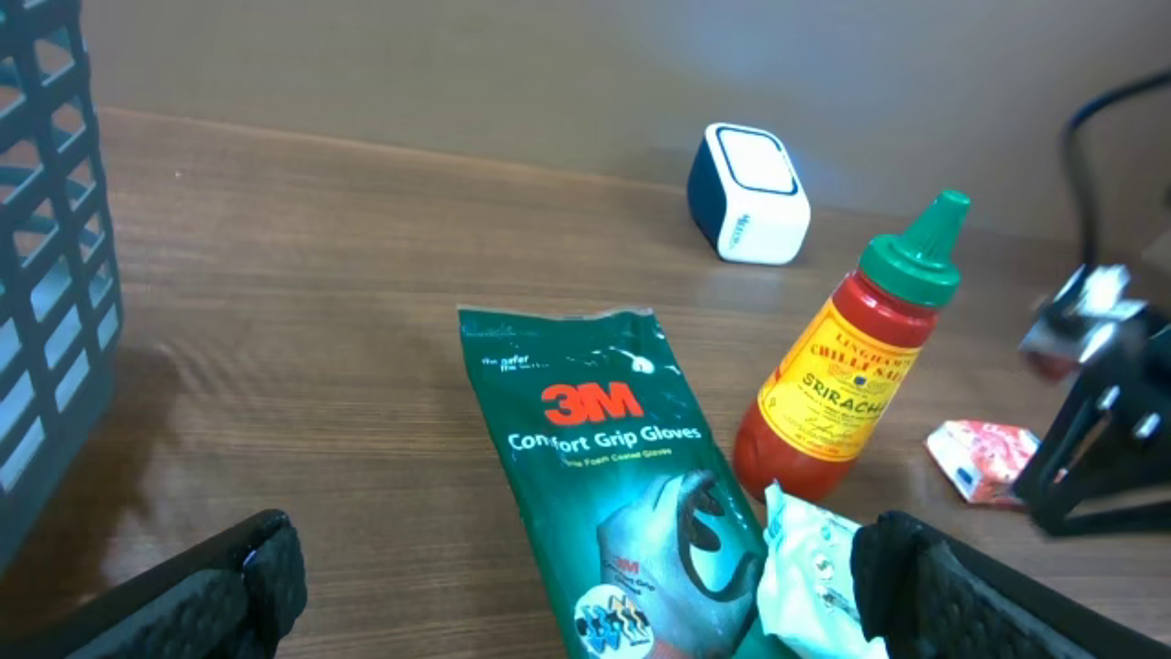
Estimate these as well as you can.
Depth to the bottle, please.
A: 29.5 cm B: 17.9 cm
A
Measure the bottle at pixel column 827, row 392 to the packet at pixel column 635, row 513, straight line.
A: 5.1 cm B: 11.2 cm C: 24.7 cm
B
The bottle — real length?
A: 12.5 cm B: 18.3 cm
B
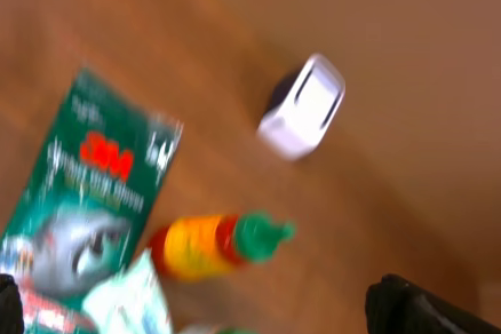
Depth to the bottle at pixel column 203, row 247, please.
A: 33.1 cm B: 16.6 cm C: 8.3 cm
A
